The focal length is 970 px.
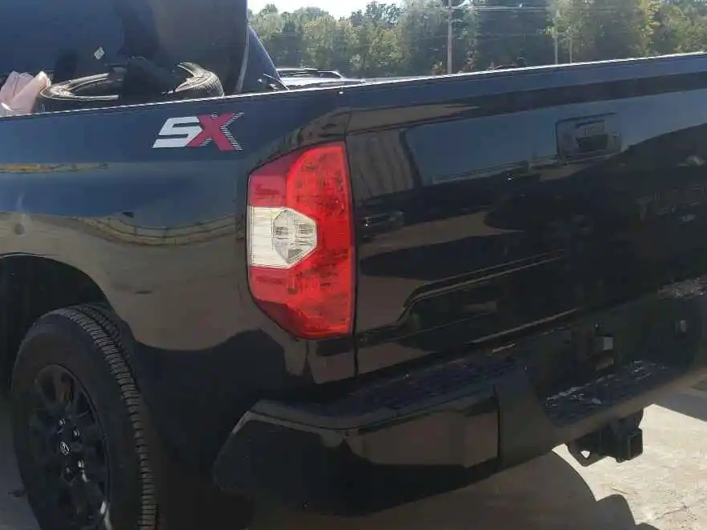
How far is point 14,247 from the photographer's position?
10.8 feet

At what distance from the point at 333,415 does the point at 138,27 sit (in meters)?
3.04

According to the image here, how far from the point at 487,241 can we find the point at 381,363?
1.59ft

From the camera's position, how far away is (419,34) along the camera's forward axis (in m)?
74.8

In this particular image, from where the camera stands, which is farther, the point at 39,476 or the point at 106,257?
the point at 39,476

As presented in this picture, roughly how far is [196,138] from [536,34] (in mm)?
75167

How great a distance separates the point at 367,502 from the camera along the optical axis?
2.48 meters

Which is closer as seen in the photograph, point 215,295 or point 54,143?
point 215,295

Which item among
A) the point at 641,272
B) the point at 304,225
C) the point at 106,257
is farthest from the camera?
the point at 641,272

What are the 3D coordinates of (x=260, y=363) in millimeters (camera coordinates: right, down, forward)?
(-243, 256, 2535)

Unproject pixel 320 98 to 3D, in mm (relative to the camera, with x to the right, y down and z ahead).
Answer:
(-83, -415, 2437)

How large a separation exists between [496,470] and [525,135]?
3.12 feet

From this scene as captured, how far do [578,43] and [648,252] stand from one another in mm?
74031

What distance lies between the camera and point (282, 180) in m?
2.42

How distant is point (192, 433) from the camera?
275 cm

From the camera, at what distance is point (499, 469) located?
2673mm

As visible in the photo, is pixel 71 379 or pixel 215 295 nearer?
pixel 215 295

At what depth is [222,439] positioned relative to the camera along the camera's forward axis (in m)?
2.69

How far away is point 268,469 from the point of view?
251 cm

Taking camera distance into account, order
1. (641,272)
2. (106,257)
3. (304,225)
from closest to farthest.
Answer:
(304,225) < (106,257) < (641,272)

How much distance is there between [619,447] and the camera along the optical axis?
10.5 feet

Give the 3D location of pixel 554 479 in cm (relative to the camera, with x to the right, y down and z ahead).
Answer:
(83, 89, 415)

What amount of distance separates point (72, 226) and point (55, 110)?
1.05 m
